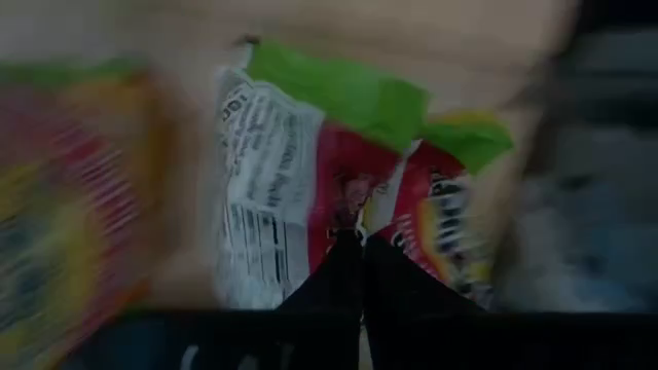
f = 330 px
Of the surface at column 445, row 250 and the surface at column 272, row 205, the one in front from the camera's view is the surface at column 272, row 205.
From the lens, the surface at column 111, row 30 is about 0.154 m away.
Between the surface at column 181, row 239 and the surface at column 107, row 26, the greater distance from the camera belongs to the surface at column 181, row 239.
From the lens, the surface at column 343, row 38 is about 0.174 m away.
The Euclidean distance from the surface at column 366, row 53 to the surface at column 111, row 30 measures 0.124 m.
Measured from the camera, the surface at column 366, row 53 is 0.179 m away.
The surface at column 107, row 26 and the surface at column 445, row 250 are 0.193 m apart.
